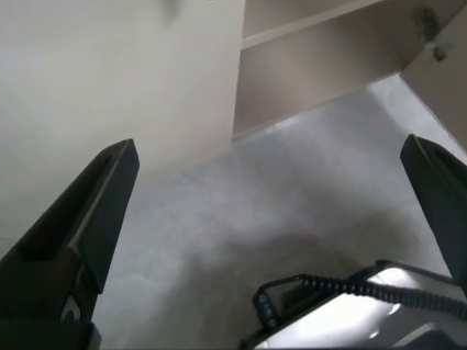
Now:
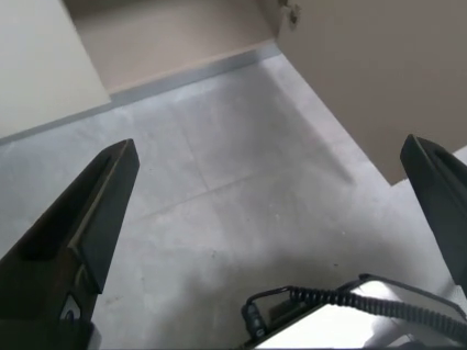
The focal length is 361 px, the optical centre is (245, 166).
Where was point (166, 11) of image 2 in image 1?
[289, 42]
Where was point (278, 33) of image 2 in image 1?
[407, 65]
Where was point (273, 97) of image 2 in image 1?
[386, 123]
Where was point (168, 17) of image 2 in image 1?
[292, 48]
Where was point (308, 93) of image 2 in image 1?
[421, 118]
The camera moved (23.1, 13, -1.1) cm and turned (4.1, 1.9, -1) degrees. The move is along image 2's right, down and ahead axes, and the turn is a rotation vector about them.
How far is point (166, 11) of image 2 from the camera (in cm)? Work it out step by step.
In image 1: (289, 42)
Lens distortion: small
With the camera's turn undone = (289, 42) rotated by (-4.1, -1.9, 1) degrees = (278, 71)
Shift in x = 278 − 166 = 112 px
Pixels from centre = 278 − 245 = 33 px
Depth = (focal length × move right − pixels from centre × move ahead) / shift = (361 × 23.1 − 33 × (-1.1)) / 112 = (8339.1 − (-36.3)) / 112 = 8375.4 / 112 = 74.8 cm
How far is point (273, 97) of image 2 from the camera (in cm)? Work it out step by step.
In image 1: (386, 123)
Lens distortion: small
With the camera's turn undone = (386, 123) rotated by (-4.1, -1.9, 1) degrees = (372, 152)
Shift in x = 372 − 273 = 99 px
Pixels from centre = 372 − 245 = 127 px
Depth = (focal length × move right − pixels from centre × move ahead) / shift = (361 × 23.1 − 127 × (-1.1)) / 99 = (8339.1 − (-139.7)) / 99 = 8478.8 / 99 = 85.6 cm
